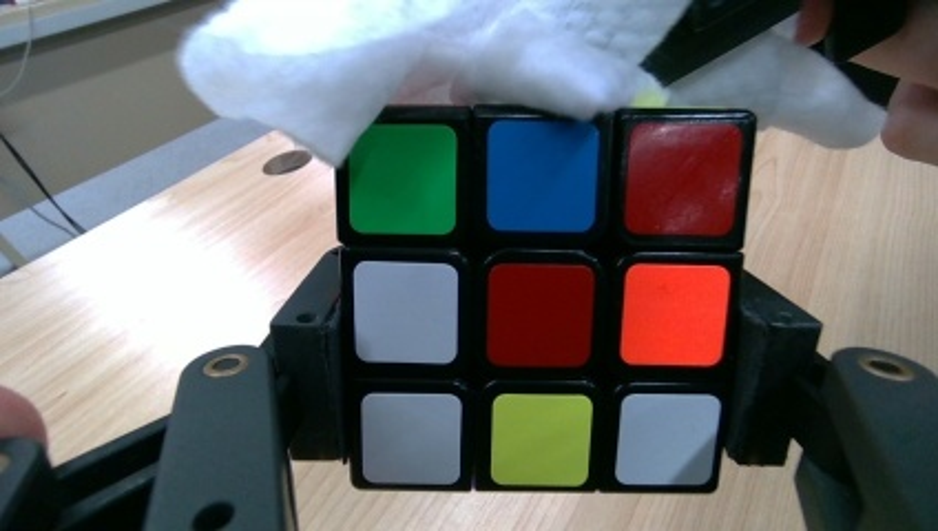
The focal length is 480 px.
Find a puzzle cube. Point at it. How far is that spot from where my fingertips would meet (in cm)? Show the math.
Where the fingertips would meet: at (511, 273), depth ≈ 11.2 cm
Puzzle cube: at (543, 299), depth ≈ 7.7 cm
Forward = object depth − fingertip depth = 7.7 − 11.2 = -3.5 cm
Right of the fingertips ≈ 0.2 cm
Down from the fingertips ≈ 0.4 cm
Total distance = √(forward² + right² + down²) = √((-3.5)² + 0.2² + 0.4²) = 3.5 cm
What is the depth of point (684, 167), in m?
0.07
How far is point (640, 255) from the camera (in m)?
0.07
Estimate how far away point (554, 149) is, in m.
0.07
